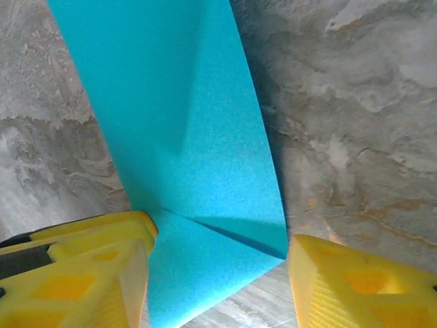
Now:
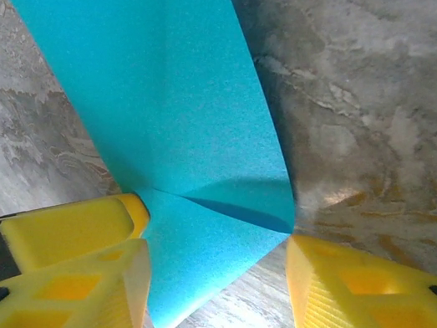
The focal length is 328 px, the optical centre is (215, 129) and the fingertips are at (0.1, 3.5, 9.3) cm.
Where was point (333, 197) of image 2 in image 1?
[294, 204]
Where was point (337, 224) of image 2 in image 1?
[298, 226]
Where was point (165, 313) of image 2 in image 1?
[166, 319]
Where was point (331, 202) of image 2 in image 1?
[292, 208]
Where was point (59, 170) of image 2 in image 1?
[70, 189]
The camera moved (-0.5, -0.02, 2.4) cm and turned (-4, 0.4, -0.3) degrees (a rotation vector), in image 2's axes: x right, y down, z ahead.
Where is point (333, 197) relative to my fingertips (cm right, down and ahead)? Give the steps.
In image 1: (294, 204)
Lens distortion: small
Without the rotation = (294, 204) rotated by (4, -0.4, 0.3) degrees = (290, 181)
Parallax in x = 290 - 333 = -43 px
Pixels from centre = 290 - 215 = 75 px
Depth = (focal length * move right - pixels from centre * move ahead) / parallax = (328 * (-0.5) - 75 * 2.4) / (-43) = (-164 - 180) / (-43) = -344 / (-43) = 8.0 cm
Right of the camera = (x - centre x) * depth / focal length = (333 - 215) * 8.0 / 328 = 2.9 cm
Down from the camera = (y - centre y) * depth / focal length = (197 - 129) * 8.0 / 328 = 1.7 cm
From the fingertips = (right, down, depth) - fingertips = (2.9, 1.7, 8.0) - (0.1, 3.5, 9.3) = (2.8, -1.8, -1.3) cm
If I closed now, would that point be between the fingertips? no
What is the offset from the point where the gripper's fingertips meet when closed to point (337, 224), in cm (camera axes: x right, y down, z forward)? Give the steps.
In image 1: (298, 226)
Lens distortion: small
Without the rotation = (298, 226) rotated by (4, -0.4, 0.3) degrees = (294, 202)
Parallax in x = 294 - 337 = -43 px
Pixels from centre = 294 - 215 = 79 px
Depth = (focal length * move right - pixels from centre * move ahead) / parallax = (328 * (-0.5) - 79 * 2.4) / (-43) = (-164 - 189.6) / (-43) = -353.6 / (-43) = 8.2 cm
Right of the camera = (x - centre x) * depth / focal length = (337 - 215) * 8.2 / 328 = 3.0 cm
Down from the camera = (y - centre y) * depth / focal length = (224 - 129) * 8.2 / 328 = 2.4 cm
From the fingertips = (right, down, depth) - fingertips = (3.0, 2.4, 8.2) - (0.1, 3.5, 9.3) = (2.9, -1.1, -1.1) cm
If I closed now, would that point be between the fingertips? maybe
